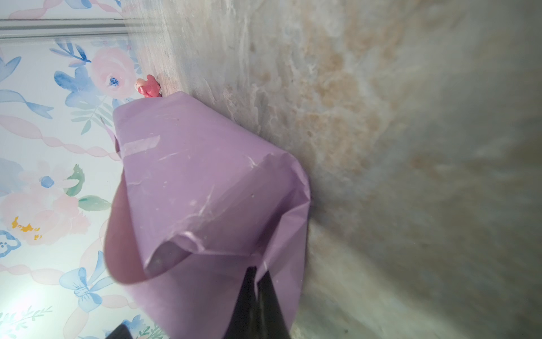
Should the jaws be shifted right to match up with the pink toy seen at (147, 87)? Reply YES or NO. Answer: NO
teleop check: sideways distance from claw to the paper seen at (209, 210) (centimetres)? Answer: 1.8 centimetres to the left
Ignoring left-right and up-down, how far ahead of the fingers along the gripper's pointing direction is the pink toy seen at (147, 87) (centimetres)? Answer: 33.7 centimetres
